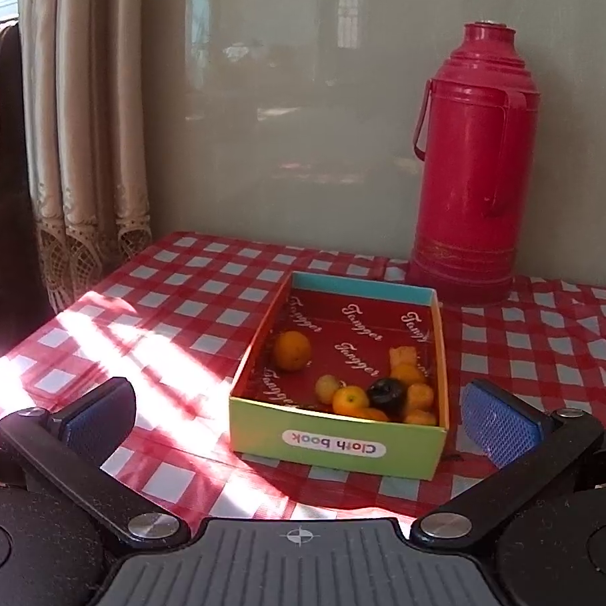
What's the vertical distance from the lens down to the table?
29.0 centimetres
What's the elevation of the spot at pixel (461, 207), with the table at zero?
12.4 centimetres
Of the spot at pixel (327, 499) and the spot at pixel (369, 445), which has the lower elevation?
the spot at pixel (327, 499)
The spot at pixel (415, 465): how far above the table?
1.7 centimetres
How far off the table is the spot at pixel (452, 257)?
5.8 centimetres
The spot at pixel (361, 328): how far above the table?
0.0 centimetres
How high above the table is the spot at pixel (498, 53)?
31.8 centimetres
